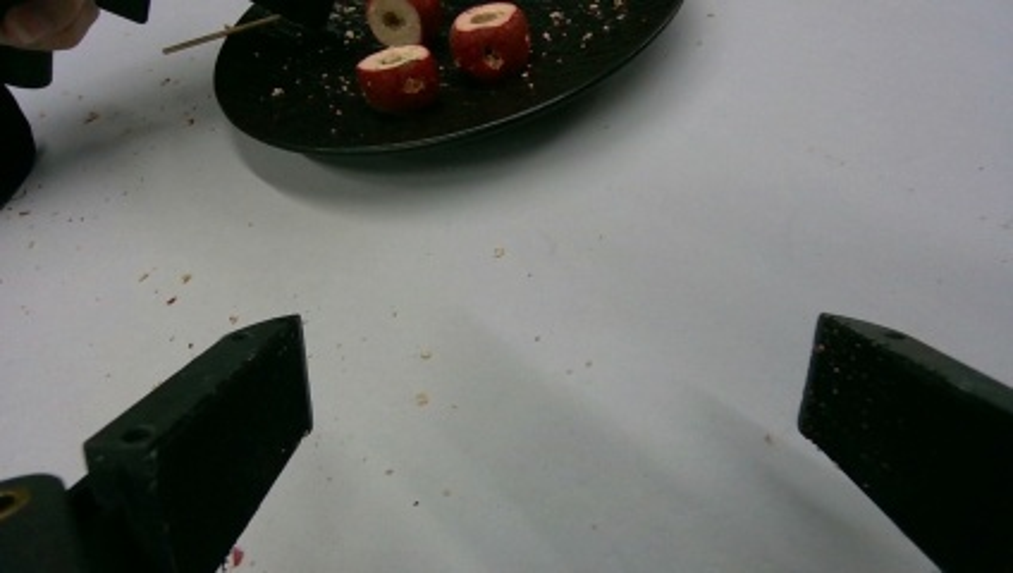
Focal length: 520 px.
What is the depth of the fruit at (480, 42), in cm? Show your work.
Real size: about 2.9 cm
Edges: (450, 42), (529, 42)
Size in pixels = 529 - 450 = 79 px
Distance from the camera = focal length * real size / size in pixels = 520 * 2.9 / 79 = 19.1 cm
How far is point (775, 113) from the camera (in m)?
0.17
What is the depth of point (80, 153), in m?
0.25
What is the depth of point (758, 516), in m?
0.11
